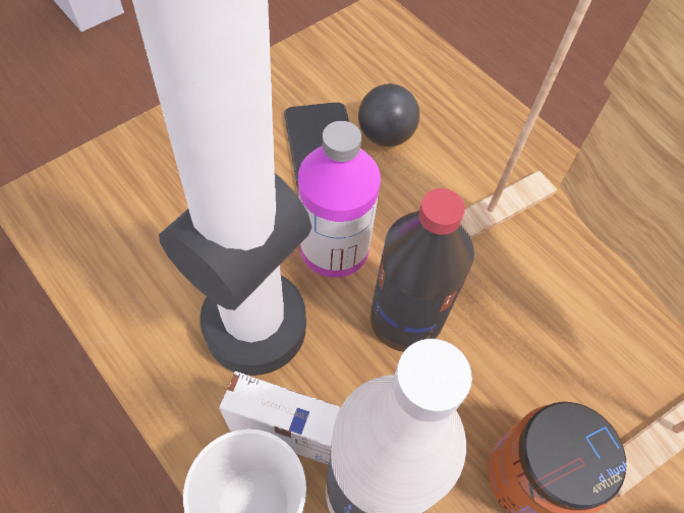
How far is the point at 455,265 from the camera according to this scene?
0.45m

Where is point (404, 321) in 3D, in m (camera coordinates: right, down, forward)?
(0.052, 0.054, 0.514)

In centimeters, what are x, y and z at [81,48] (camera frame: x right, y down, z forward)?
(-76.5, -61.3, 183.1)

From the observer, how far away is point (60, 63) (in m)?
1.80

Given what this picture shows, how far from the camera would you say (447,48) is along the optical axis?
771 millimetres

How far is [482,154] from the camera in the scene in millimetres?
691

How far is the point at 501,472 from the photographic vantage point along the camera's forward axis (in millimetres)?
480

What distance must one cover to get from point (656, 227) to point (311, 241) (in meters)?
0.28

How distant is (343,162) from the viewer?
483 mm

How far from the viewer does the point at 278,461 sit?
1.574ft

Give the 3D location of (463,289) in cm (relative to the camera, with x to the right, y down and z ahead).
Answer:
(12.0, 3.3, 60.6)

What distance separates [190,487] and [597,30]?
6.567 ft

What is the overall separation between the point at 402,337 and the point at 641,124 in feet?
0.83

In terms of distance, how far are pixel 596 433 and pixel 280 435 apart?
235mm

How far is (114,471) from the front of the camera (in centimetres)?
125.9

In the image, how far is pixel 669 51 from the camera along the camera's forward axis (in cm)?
36.9

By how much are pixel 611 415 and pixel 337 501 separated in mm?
280

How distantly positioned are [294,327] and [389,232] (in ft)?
0.43
